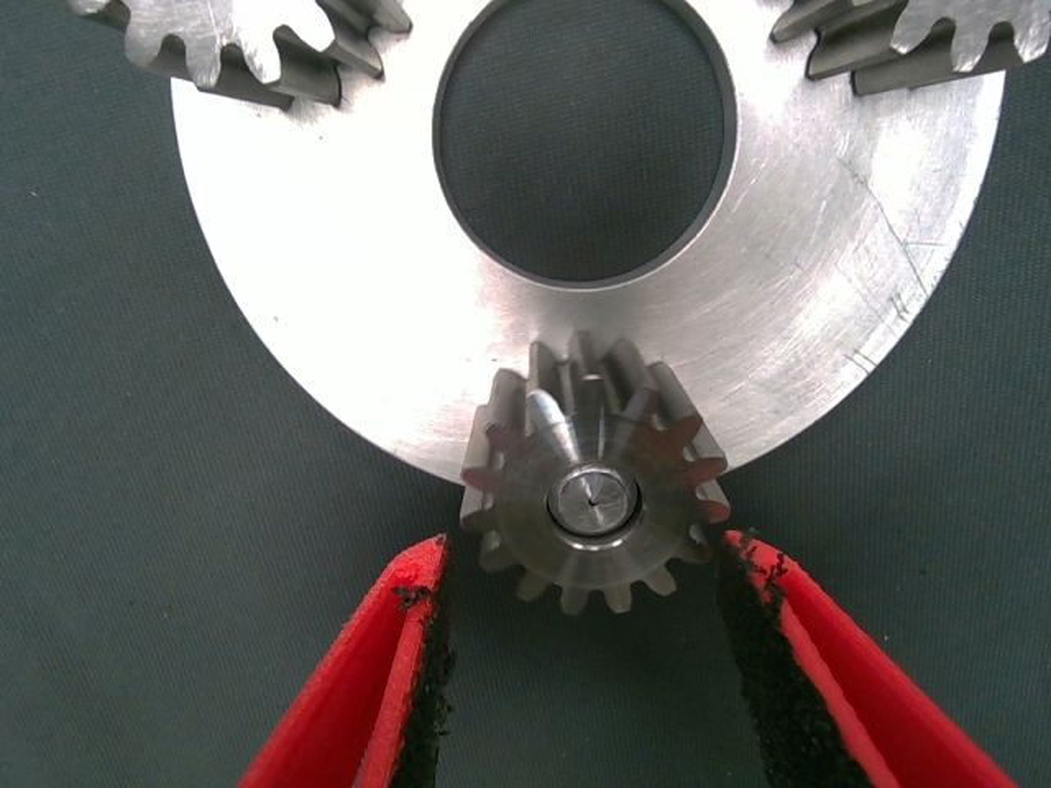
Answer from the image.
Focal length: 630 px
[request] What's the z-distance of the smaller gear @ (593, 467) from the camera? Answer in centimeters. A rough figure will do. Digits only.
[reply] 9
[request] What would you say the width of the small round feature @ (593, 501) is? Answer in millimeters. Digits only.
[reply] 13
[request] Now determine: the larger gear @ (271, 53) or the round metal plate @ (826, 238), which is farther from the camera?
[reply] round metal plate
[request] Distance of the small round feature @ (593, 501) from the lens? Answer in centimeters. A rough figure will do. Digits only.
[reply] 9
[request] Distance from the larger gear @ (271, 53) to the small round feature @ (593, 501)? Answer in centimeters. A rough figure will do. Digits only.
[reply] 7
